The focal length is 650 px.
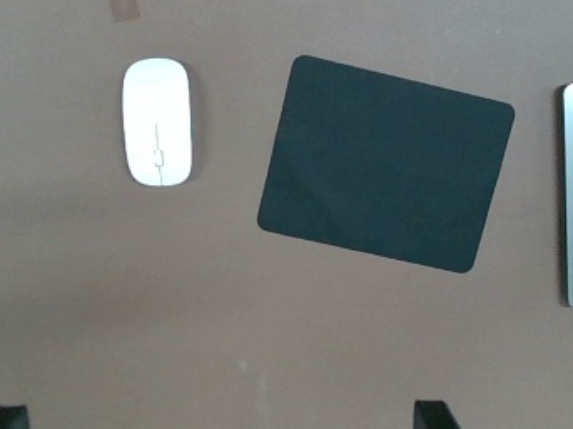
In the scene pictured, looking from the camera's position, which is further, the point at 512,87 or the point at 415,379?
the point at 415,379

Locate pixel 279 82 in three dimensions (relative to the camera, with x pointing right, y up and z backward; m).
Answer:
(-0.006, 0.118, -0.572)

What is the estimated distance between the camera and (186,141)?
565mm

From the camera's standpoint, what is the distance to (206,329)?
61.5 cm

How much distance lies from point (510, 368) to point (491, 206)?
0.528ft

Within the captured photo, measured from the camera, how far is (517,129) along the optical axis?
1.939 feet

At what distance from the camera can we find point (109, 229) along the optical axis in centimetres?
59.1

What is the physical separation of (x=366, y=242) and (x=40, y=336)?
1.040 feet

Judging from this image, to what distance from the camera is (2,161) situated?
573mm

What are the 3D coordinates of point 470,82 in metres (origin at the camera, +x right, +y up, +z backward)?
(0.165, 0.119, -0.580)

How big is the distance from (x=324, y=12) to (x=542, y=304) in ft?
1.12

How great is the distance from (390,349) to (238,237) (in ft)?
0.59

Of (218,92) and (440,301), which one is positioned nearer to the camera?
(218,92)

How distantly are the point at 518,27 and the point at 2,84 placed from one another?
463 millimetres

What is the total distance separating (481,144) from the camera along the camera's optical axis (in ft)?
1.94

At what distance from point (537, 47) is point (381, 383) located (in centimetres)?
34.3

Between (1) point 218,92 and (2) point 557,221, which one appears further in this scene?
(2) point 557,221

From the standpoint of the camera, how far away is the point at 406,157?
591mm

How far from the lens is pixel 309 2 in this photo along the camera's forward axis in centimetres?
55.9

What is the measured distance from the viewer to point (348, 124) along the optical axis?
0.58 m

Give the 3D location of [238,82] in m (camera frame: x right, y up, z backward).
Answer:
(-0.043, 0.118, -0.571)
